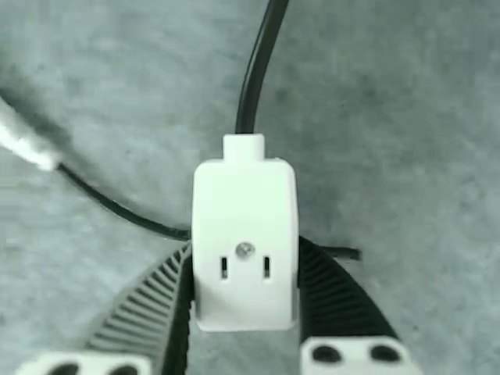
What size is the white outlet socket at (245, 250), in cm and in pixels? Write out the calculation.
Real size ~ 5.7 cm
Opposite edges: (245, 134), (245, 330)
Size in pixels = 330 - 134 = 196 px
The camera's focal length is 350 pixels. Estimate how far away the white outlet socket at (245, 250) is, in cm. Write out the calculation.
Distance = focal length * real size / size in pixels = 350 * 5.7 / 196 = 10.2 cm
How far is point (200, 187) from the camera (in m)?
0.104
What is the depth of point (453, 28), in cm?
12.3
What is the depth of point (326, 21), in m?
0.124
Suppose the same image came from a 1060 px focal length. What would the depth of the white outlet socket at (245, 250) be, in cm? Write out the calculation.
Distance = focal length * real size / size in pixels = 1060 * 5.7 / 196 = 30.8 cm
